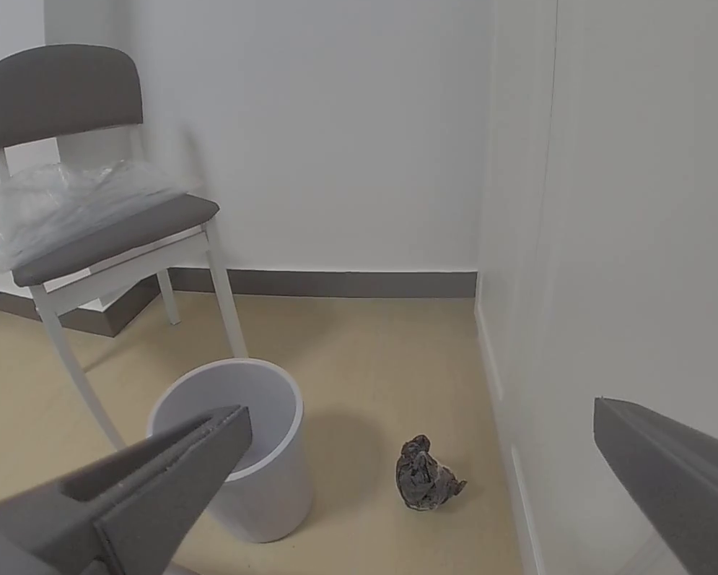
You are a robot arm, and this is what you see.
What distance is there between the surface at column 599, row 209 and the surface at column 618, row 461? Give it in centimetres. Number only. 24.7
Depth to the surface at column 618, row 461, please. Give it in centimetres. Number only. 7.6
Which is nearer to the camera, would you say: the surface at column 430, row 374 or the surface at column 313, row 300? surface at column 430, row 374
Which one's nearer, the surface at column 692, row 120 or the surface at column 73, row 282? surface at column 692, row 120
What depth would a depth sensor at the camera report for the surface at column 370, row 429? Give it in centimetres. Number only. 77.0
